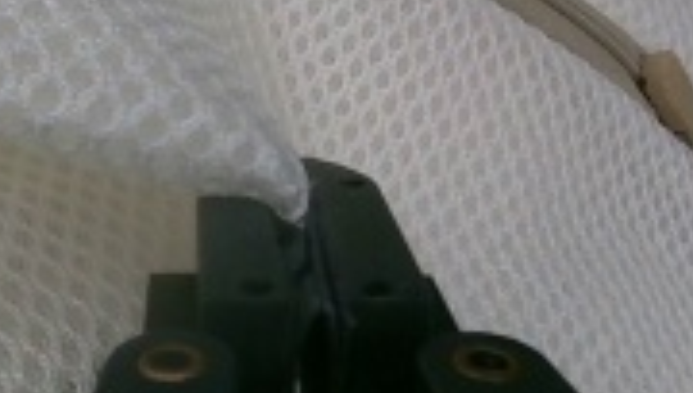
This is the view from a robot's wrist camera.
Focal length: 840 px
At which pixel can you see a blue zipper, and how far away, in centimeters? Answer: I don't see any blue zipper in this image.
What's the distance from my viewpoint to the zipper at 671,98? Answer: 20.3 centimetres
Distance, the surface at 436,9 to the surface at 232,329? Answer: 10.0 centimetres
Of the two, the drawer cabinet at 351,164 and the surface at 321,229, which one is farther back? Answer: I can't tell, because I don't see any drawer cabinet.
